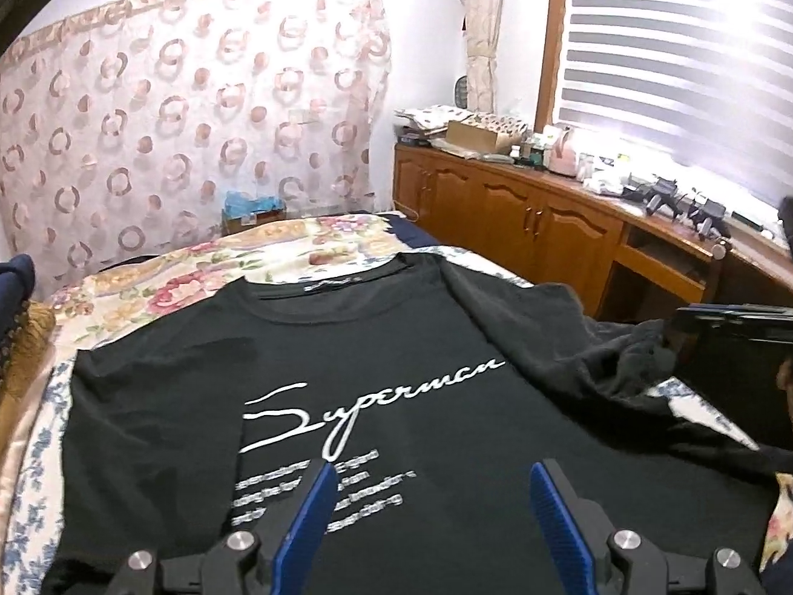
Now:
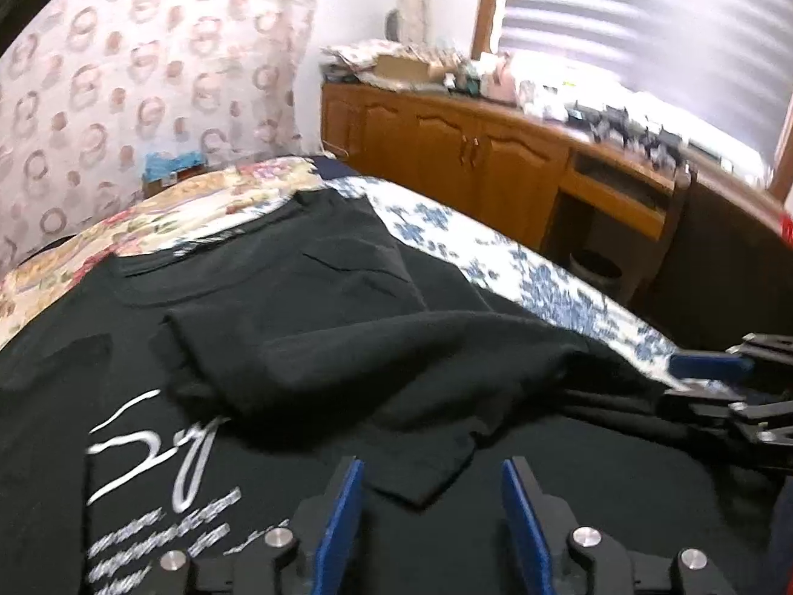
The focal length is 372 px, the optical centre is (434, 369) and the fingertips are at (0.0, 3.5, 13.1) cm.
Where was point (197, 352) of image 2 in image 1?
[338, 362]
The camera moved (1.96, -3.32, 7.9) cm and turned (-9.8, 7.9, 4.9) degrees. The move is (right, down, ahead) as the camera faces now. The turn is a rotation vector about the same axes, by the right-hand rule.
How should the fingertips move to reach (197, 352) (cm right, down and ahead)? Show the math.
In image 1: (338, 362)
Lens distortion: too large to triangulate
Estimated depth ≈ 13.7 cm
Right of the camera ≈ -10.2 cm
Down from the camera ≈ -0.7 cm
From the fingertips = (right, down, depth) - fingertips = (-10.2, -0.7, 13.7) - (0.0, 3.5, 13.1) = (-10.2, -4.2, 0.6) cm
Between the fingers? no
